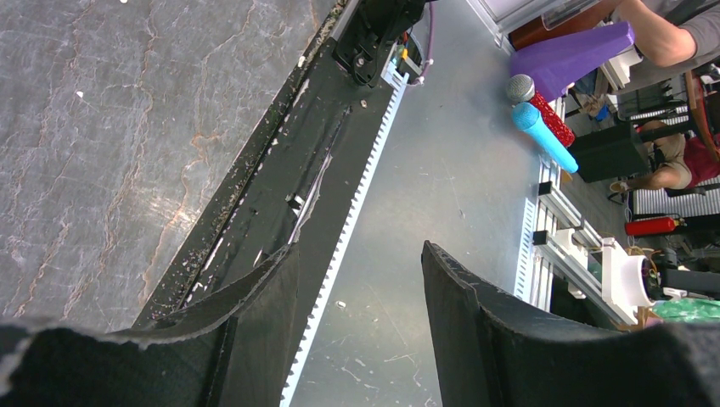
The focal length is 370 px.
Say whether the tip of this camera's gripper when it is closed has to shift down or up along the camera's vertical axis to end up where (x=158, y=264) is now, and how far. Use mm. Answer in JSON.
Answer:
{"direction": "down", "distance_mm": 30}

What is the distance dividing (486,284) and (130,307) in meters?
0.282

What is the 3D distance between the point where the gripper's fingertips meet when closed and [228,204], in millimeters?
229

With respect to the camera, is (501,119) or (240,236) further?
(501,119)

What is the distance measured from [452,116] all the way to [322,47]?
0.246 meters

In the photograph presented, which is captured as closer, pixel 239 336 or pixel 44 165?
pixel 239 336

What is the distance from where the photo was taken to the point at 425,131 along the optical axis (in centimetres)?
54.3

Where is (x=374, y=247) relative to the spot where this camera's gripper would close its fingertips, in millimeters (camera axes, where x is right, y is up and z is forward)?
(11, -32, 288)

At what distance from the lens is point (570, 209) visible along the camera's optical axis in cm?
75.5

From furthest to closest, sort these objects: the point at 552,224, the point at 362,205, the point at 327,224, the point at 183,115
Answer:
1. the point at 552,224
2. the point at 362,205
3. the point at 327,224
4. the point at 183,115

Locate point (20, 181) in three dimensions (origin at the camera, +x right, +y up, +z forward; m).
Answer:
(-0.238, 0.017, 0.251)

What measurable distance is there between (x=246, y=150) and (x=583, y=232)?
2.446 ft

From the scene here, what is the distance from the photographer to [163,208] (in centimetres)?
30.5

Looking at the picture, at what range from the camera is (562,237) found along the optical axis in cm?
73.5

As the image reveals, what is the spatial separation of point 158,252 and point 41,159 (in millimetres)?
102

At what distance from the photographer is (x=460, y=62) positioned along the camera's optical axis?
0.642 metres

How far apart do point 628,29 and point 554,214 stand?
350 mm

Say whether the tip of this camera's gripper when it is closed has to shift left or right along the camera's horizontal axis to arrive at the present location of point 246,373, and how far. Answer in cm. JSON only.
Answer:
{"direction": "left", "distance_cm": 2.4}

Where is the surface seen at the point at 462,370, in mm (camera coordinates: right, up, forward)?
(23, -40, 87)

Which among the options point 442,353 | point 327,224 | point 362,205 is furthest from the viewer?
point 362,205

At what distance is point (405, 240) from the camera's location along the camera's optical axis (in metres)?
0.473

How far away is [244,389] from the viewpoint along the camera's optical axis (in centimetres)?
7.7

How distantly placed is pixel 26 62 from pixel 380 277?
0.367 m

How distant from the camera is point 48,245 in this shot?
25.4cm

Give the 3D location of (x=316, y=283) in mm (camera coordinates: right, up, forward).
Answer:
(-51, -81, 380)

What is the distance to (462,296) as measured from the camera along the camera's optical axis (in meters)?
0.090

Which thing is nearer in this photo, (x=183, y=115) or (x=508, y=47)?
(x=183, y=115)
